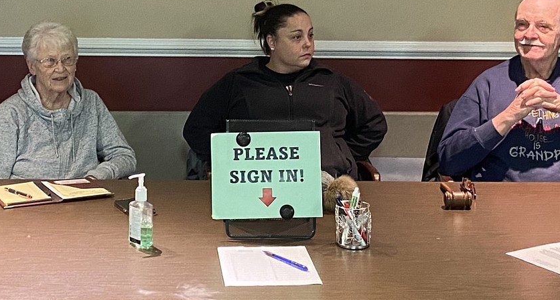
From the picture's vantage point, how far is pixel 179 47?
3.62 metres

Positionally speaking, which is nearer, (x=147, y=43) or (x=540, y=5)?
(x=540, y=5)

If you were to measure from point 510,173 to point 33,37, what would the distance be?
5.82 feet

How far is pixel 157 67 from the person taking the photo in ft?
12.0

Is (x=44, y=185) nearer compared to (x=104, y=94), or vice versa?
(x=44, y=185)

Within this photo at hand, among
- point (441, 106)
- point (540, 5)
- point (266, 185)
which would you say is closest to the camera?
point (266, 185)

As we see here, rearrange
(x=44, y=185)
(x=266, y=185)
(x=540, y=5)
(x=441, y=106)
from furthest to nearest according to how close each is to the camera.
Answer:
(x=441, y=106) → (x=540, y=5) → (x=44, y=185) → (x=266, y=185)

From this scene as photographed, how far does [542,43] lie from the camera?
2664 mm

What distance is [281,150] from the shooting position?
5.89 feet

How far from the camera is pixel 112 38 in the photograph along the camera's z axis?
3.60 m

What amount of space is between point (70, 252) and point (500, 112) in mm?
1570

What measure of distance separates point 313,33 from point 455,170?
1.15m

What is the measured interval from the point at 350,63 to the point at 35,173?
152 centimetres

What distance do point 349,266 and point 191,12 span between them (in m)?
2.25

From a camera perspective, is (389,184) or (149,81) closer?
(389,184)

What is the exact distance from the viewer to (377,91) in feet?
12.2

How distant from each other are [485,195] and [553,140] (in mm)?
554

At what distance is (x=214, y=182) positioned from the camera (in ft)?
5.83

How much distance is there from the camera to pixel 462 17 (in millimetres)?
3658

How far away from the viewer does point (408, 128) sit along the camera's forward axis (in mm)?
3562

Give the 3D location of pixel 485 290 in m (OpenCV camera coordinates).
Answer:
(0.38, 0.26, 1.45)

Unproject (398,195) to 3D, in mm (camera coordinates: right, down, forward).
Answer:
(327, 125, 2210)

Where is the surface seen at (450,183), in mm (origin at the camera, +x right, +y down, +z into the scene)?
(497, 99, 2321)
